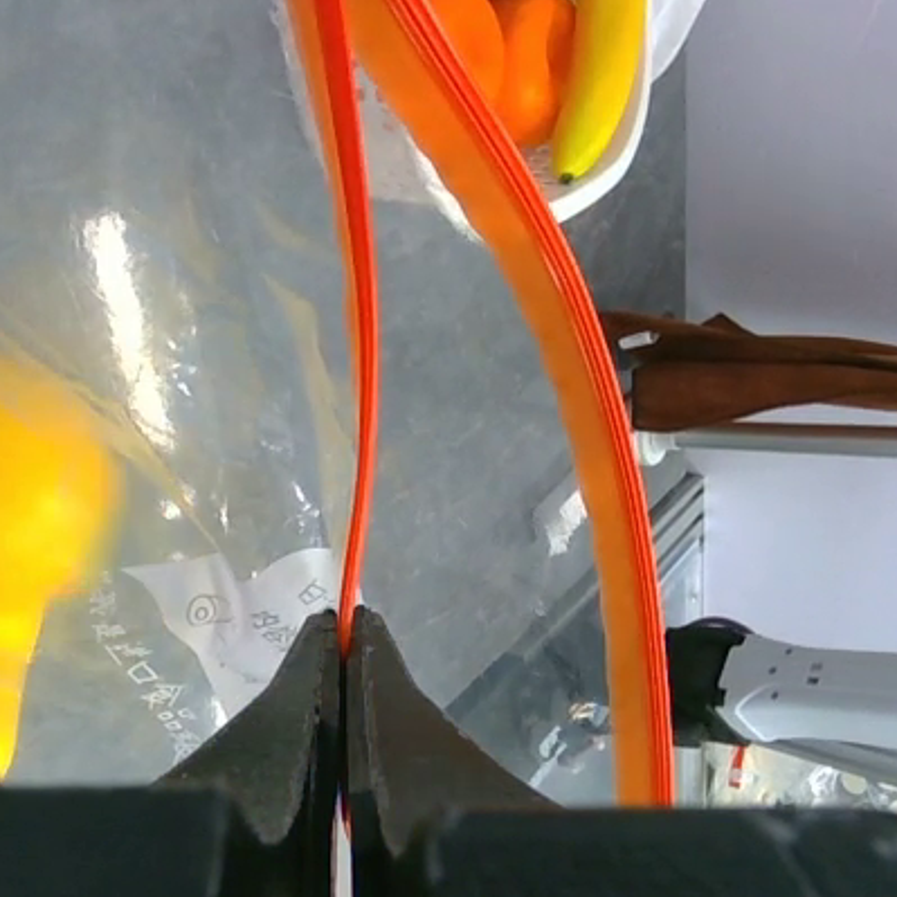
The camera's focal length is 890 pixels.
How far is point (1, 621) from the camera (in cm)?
25.7
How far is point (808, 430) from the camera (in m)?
0.662
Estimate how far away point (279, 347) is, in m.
0.428
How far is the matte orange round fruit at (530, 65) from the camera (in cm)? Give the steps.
Actual size ~ 3.5 cm
Edges: (504, 65), (569, 65)
Size in pixels = 569 - 504 = 65 px
Depth = focal length * actual size / size in pixels = 890 * 3.5 / 65 = 47.9 cm
